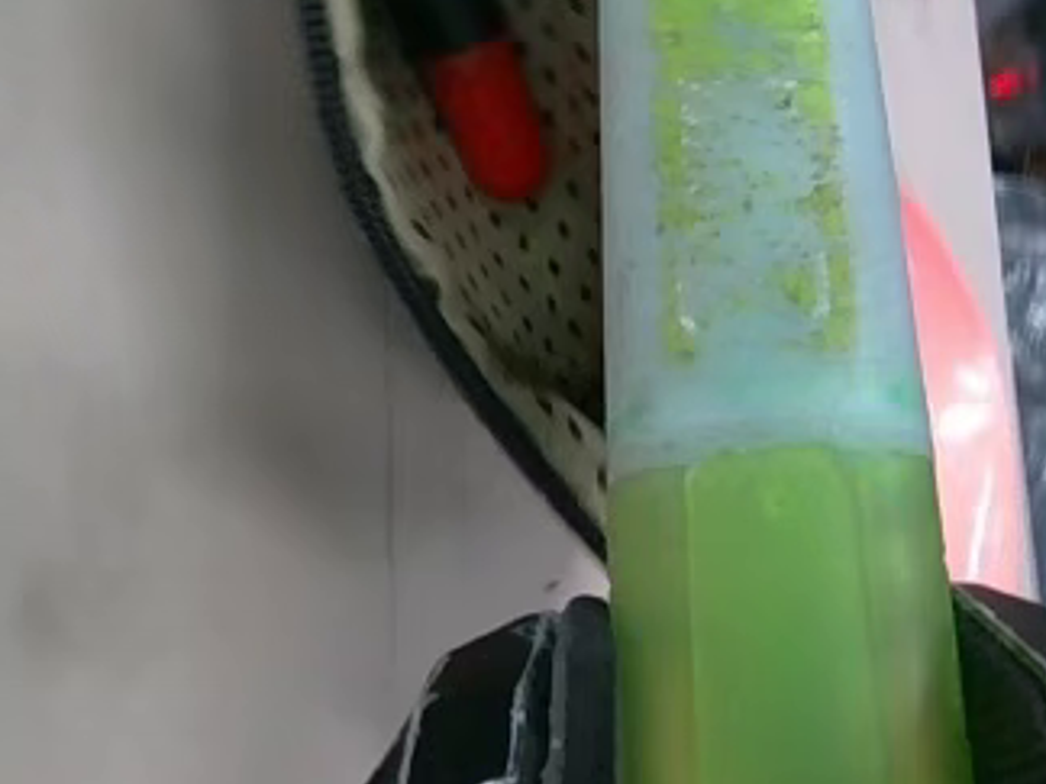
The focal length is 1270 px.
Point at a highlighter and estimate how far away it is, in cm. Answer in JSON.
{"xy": [795, 766], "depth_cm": 8.3}
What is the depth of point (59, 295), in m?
0.176
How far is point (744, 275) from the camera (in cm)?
9.9
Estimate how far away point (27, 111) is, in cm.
17.7
